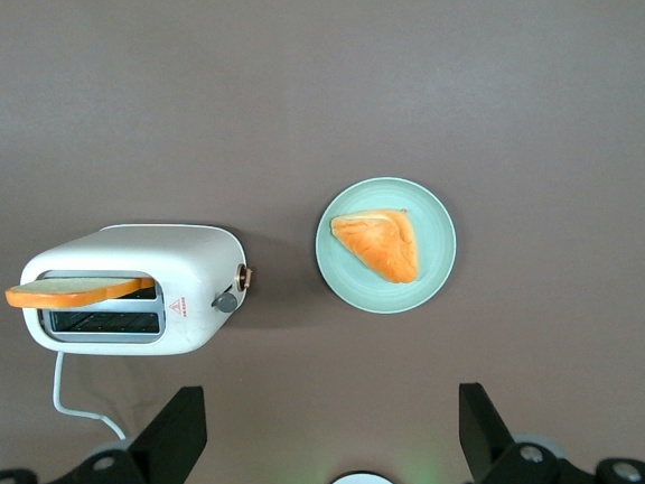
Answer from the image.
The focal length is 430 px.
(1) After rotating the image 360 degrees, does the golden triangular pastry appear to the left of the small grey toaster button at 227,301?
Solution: No.
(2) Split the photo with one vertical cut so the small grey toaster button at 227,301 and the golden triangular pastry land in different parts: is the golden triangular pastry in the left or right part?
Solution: Right.
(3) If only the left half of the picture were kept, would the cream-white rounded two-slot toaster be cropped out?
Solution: No.
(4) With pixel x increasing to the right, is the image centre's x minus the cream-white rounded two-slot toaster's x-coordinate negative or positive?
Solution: Positive.
